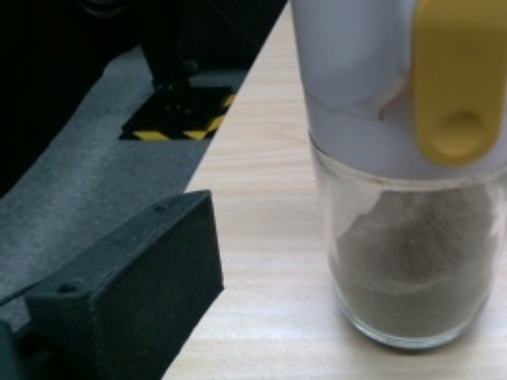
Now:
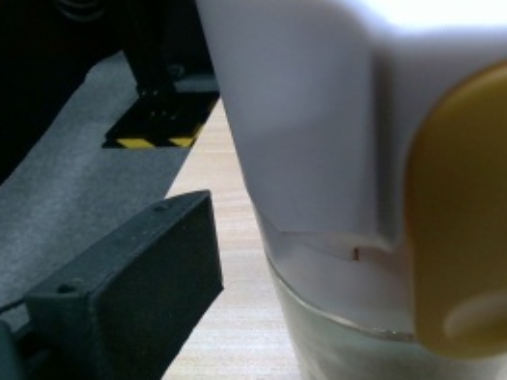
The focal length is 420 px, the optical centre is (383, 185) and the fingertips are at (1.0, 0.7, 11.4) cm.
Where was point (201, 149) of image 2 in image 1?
[233, 119]
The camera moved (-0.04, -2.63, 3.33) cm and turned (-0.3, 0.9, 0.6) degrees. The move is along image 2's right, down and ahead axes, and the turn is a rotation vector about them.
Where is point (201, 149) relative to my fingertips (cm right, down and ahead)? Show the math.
Same point in image 1: (233, 119)
Lens distortion: small
Corrected for the turn = (233, 119) rotated by (0.3, -0.9, -0.6) degrees = (225, 118)
Disparity in y = 118 - 149 = -31 px
Pixels from centre = 118 - 185 = -67 px
Depth = (focal length × move down - pixels from centre × move ahead) / disparity = (420 × (-2.63) - (-67) × 3.33) / (-31) = (-1104.6 - (-223.11)) / (-31) = -881.49 / (-31) = 28.4 cm
Right of the camera = (x - centre x) × depth / focal length = (201 - 383) × 28.4 / 420 = -12.3 cm
Down from the camera = (y - centre y) × depth / focal length = (149 - 185) × 28.4 / 420 = -2.4 cm
Offset = (right, down, depth) - fingertips = (-12.3, -2.4, 28.4) - (1.0, 0.7, 11.4) = (-13.3, -3.1, 17.0) cm
Between the fingers? no
